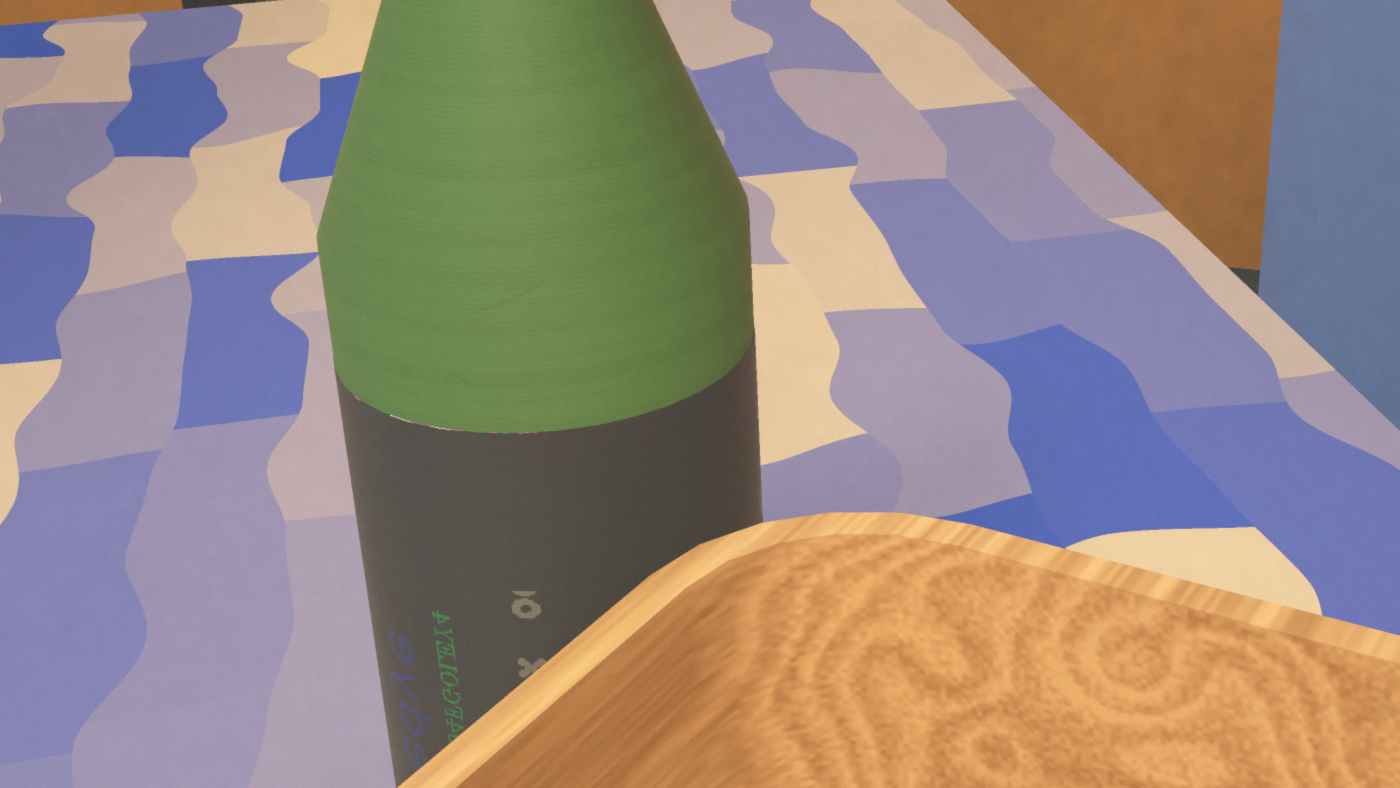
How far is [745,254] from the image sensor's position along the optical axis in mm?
229

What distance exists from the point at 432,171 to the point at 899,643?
7.1cm

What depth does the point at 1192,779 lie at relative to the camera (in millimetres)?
198

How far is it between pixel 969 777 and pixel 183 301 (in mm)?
330

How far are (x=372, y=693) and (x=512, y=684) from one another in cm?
11.2

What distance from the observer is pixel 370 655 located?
13.74 inches

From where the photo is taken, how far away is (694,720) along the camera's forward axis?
0.20 meters

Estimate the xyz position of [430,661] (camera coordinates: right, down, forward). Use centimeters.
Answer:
(-3.2, 3.2, 23.7)

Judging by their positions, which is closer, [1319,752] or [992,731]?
[1319,752]

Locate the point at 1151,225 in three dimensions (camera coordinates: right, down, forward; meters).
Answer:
(0.117, -0.043, 0.510)

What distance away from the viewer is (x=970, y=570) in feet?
0.66

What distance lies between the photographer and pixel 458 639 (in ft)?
0.76

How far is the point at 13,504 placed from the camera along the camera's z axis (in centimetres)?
40.5

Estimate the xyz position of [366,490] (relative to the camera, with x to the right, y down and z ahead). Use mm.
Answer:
(-40, 11, 234)

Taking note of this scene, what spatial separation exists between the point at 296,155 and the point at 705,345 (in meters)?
0.39

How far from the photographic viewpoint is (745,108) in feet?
2.00

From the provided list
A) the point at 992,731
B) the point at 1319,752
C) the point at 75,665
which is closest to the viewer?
the point at 1319,752

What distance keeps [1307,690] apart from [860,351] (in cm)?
26.8

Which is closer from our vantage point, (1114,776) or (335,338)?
(1114,776)

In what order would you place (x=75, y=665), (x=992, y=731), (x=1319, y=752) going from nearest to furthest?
1. (x=1319, y=752)
2. (x=992, y=731)
3. (x=75, y=665)

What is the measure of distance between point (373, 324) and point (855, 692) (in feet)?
0.22

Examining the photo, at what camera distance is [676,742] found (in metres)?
0.20

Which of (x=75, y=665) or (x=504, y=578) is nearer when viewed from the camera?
(x=504, y=578)
